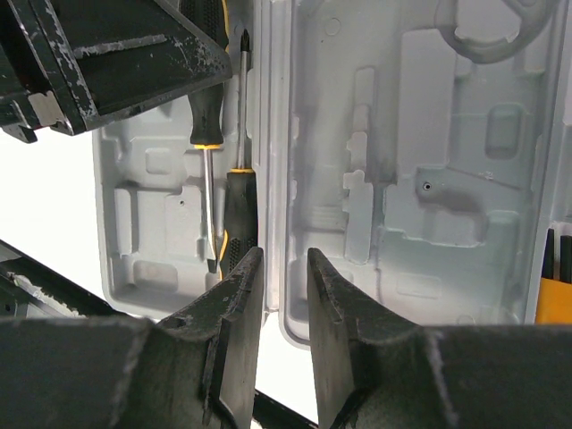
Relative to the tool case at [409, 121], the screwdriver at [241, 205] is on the left in the image.
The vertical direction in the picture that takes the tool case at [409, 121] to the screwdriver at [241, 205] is down.
